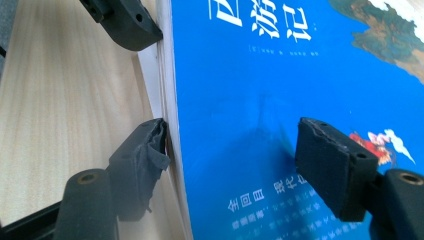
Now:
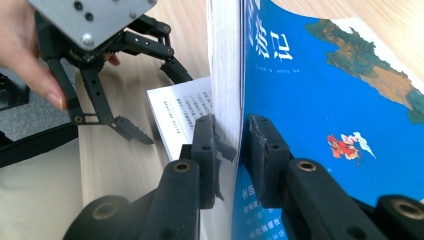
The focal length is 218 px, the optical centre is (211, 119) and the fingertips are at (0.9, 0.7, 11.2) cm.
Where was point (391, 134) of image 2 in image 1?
out of view
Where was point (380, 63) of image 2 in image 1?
[421, 46]
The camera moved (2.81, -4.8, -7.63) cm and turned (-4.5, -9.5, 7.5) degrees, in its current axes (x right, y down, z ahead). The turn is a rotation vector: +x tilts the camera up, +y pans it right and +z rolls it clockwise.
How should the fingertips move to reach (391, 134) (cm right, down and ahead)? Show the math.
Same point in image 1: out of view, so can't triangulate
Estimated depth ≈ 21.4 cm
Right of the camera = (x - centre x) · depth / focal length = (391 - 211) · 21.4 / 218 = 17.7 cm
Down from the camera = (y - centre y) · depth / focal length = (134 - 119) · 21.4 / 218 = 1.5 cm
Offset = (right, down, depth) - fingertips = (17.7, 1.5, 21.4) - (0.9, 0.7, 11.2) = (16.8, 0.8, 10.2) cm
Would closing now pinch that exact spot? no
